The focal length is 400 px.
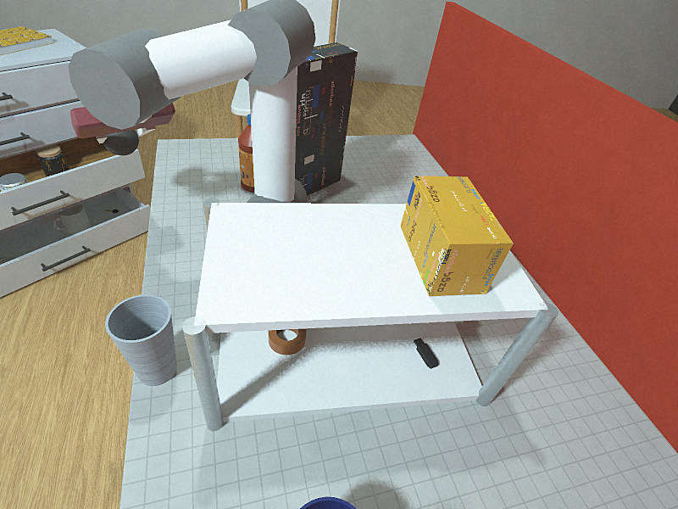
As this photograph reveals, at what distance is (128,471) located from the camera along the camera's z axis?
0.453 meters

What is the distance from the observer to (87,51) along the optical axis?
40.7 centimetres

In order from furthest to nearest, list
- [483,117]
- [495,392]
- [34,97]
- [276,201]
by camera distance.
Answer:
[34,97]
[483,117]
[276,201]
[495,392]

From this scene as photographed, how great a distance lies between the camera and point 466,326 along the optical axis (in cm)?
66.5

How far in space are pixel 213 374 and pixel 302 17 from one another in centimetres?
44.1

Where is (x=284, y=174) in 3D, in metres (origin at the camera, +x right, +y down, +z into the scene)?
(-0.083, -0.122, 0.612)

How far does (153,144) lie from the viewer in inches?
86.19

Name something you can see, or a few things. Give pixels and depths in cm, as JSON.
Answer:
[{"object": "plug", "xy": [426, 354], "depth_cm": 58.9}, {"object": "ball", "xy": [122, 142], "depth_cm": 66.6}, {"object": "box", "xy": [452, 236], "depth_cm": 38.5}, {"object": "cup", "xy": [140, 324], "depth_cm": 51.6}]

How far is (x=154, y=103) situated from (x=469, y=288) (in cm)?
40.6

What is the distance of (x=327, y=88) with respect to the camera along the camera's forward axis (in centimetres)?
74.8

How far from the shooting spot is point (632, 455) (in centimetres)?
53.5

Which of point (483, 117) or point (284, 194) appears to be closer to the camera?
point (284, 194)

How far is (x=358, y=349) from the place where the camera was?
0.591 m

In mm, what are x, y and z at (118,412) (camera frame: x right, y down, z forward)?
(-622, 445, 1129)

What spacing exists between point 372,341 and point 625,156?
1.481 ft

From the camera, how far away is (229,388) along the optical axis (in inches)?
20.68

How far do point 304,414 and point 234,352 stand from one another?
13.2cm

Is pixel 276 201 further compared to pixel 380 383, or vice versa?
pixel 276 201
